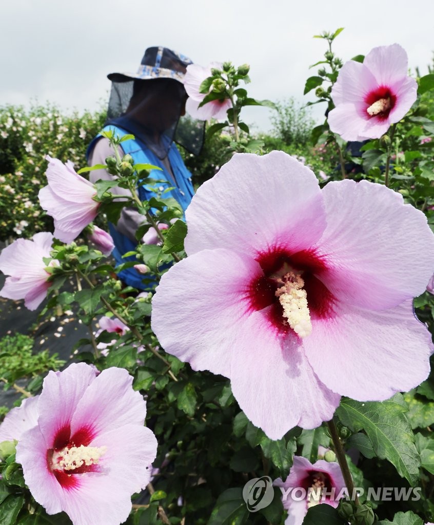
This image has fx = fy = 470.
Query: Going by depth from the camera, is the mesh face veil the nearer one relative to point 270,383? True or false?
Result: False.
Query: From the camera's point of view, is point 139,178 or the person wearing hat at 152,139 farther away? Tell me briefly.
Result: It would be the person wearing hat at 152,139.
Query: Tell me if the wide-brim hat with net at 151,72 is nearer to the camera than 100 inches. True or false?
Result: True.
